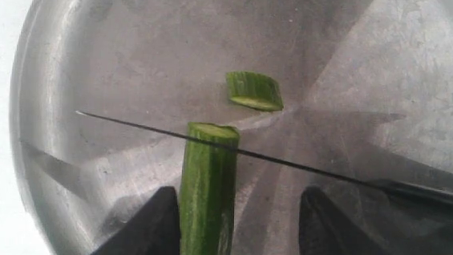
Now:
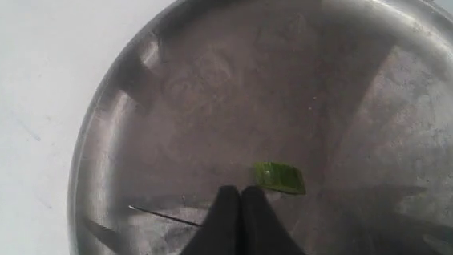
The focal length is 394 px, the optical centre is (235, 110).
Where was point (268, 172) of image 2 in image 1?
[241, 82]
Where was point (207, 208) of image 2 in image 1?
[173, 124]
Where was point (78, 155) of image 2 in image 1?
[23, 60]
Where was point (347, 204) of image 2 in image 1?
[326, 124]
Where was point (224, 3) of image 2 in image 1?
out of view
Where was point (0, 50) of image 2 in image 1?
out of view
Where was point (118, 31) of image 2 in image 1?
out of view
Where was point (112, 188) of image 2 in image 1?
[63, 100]
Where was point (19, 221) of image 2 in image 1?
out of view
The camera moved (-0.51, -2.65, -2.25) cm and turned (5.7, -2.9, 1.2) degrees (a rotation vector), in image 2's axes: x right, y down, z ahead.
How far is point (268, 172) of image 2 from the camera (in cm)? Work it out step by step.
Match in image 1: (241, 82)
Lens distortion: small
With the camera's turn undone = (241, 82) rotated by (-5.7, 2.9, -1.2) degrees = (261, 121)
Parallax in y = 121 − 172 = -51 px
Pixels from centre = 121 − 110 = 11 px
Depth = (focal length × move down − pixels from centre × move ahead) ÷ parallax = (394 × (-2.65) − 11 × (-2.25)) ÷ (-51) = (-1044.1 − (-24.75)) ÷ (-51) = -1019.35 ÷ (-51) = 20.0 cm
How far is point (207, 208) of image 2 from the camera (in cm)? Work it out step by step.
Match in image 1: (173, 124)
Lens distortion: small
With the camera's turn undone = (173, 124) rotated by (-5.7, 2.9, -1.2) degrees = (194, 164)
Parallax in y = 164 − 208 = -44 px
Pixels from centre = 164 − 110 = 54 px
Depth = (focal length × move down − pixels from centre × move ahead) ÷ parallax = (394 × (-2.65) − 54 × (-2.25)) ÷ (-44) = (-1044.1 − (-121.5)) ÷ (-44) = -922.6 ÷ (-44) = 21.0 cm
